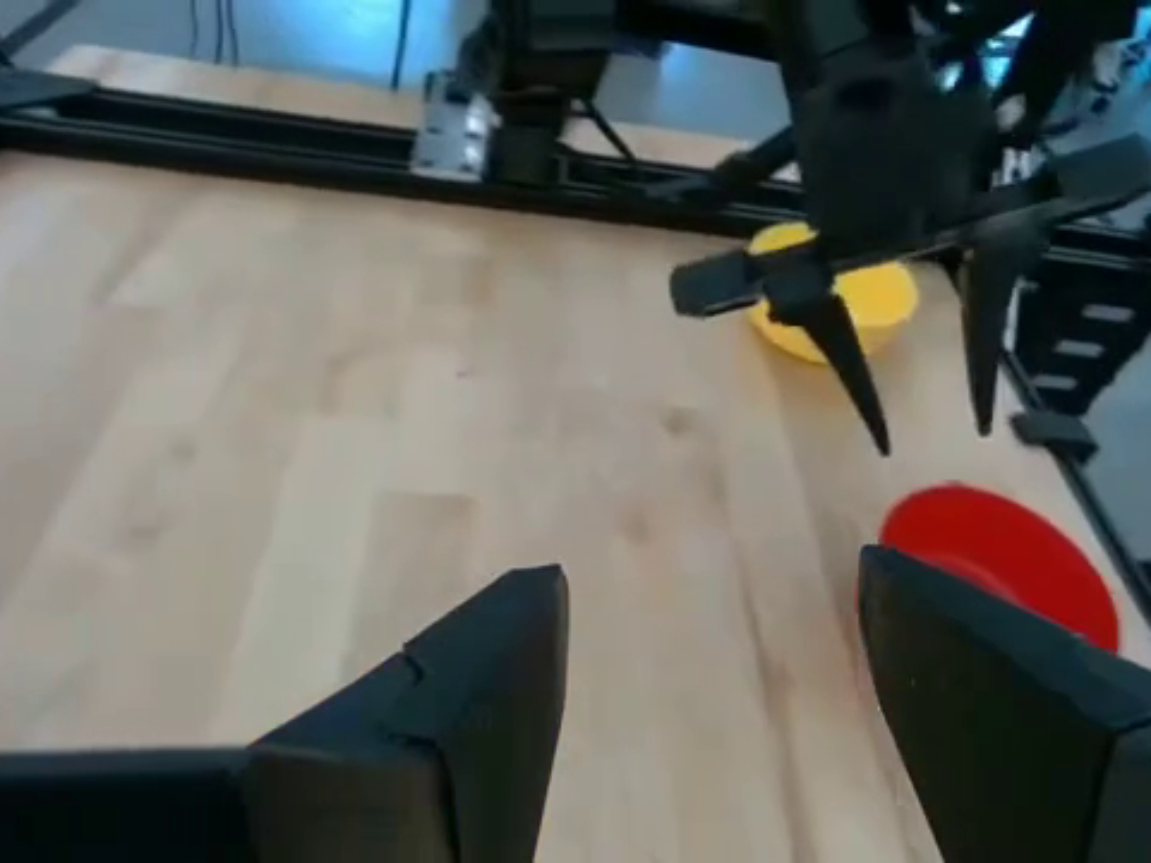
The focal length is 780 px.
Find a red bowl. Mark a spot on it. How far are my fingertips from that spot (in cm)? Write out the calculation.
Where the fingertips would meet: pixel (706, 574), depth ≈ 11.0 cm
Red bowl: pixel (955, 526), depth ≈ 41.9 cm
Forward = object depth - fingertip depth = 41.9 - 11.0 = 30.9 cm
Right of the fingertips ≈ 16.3 cm
Down from the fingertips ≈ 2.8 cm
Distance = √(forward² + right² + down²) = √(30.9² + 16.3² + 2.8²) = 35.0 cm
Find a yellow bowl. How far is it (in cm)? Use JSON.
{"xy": [876, 288], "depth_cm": 55.6}
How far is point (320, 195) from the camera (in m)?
0.570
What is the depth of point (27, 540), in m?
0.345
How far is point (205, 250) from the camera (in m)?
0.504
